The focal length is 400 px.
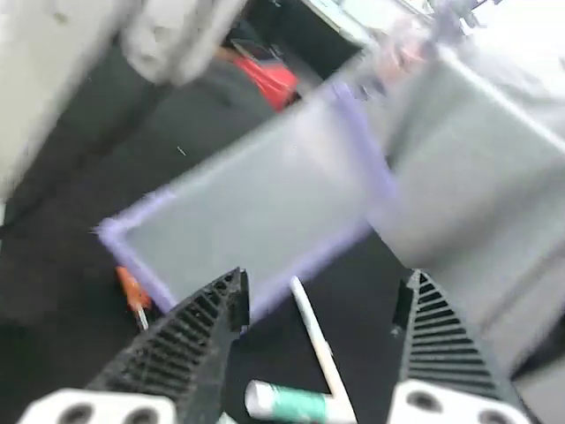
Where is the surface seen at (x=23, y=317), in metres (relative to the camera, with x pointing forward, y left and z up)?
(0.257, 0.162, -0.070)

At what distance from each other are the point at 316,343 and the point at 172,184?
213 mm

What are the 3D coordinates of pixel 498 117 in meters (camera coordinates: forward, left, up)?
(0.577, -0.317, 0.130)

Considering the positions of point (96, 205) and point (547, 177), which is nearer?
point (96, 205)

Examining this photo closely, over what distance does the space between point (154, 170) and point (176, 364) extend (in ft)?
1.16

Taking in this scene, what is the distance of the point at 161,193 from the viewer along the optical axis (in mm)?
400

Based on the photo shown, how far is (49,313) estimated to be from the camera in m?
0.27

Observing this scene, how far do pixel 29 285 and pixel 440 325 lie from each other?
10.74 inches

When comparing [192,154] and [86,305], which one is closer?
[86,305]

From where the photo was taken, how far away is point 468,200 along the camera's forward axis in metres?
0.60

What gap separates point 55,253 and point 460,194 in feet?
1.78

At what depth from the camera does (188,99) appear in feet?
1.82

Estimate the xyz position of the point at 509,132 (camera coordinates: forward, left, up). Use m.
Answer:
(0.570, -0.329, 0.107)

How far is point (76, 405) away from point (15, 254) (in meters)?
0.26

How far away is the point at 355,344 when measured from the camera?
1.276ft

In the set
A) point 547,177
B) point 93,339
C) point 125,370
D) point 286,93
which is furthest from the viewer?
point 286,93

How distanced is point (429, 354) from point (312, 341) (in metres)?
0.29

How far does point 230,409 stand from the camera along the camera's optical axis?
28.3 centimetres

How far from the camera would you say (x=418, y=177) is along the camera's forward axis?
0.65 m

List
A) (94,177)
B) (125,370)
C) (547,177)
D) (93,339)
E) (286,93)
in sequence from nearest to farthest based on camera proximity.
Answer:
1. (125,370)
2. (93,339)
3. (94,177)
4. (547,177)
5. (286,93)

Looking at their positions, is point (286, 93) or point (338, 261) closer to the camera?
point (338, 261)

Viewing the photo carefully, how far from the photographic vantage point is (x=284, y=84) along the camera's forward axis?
153.7 cm

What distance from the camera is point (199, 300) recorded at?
0.359ft
